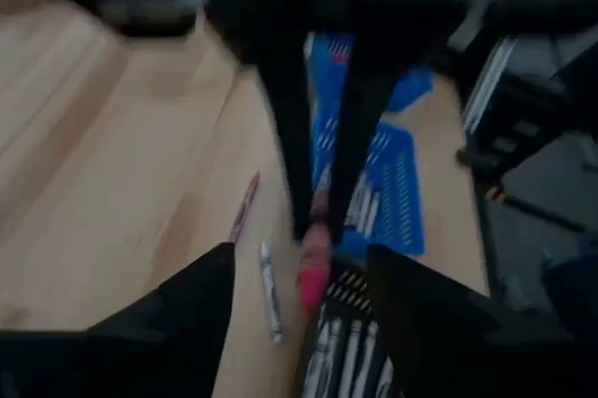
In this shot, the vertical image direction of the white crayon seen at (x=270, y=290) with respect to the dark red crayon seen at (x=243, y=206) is down.
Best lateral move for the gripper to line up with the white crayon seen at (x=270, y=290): left.
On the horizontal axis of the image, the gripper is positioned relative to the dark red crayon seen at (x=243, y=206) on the right.
